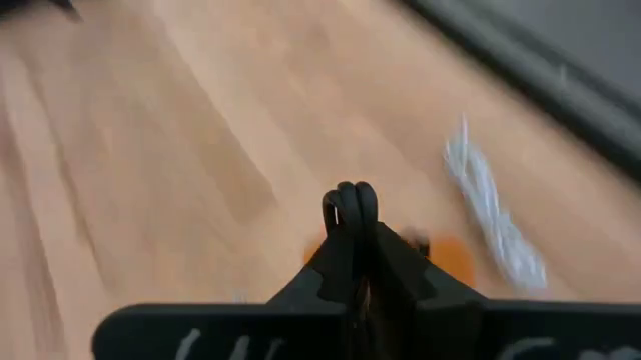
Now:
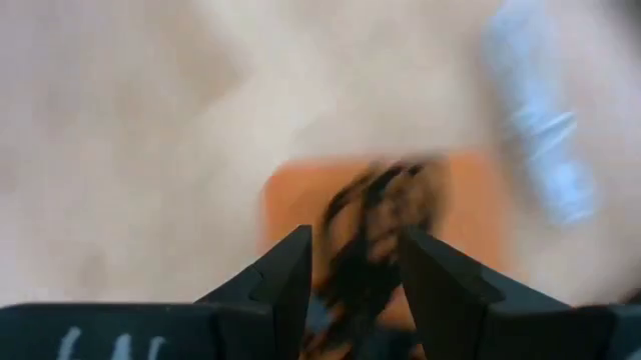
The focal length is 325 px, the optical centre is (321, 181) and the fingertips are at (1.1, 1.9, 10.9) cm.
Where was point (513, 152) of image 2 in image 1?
[482, 242]
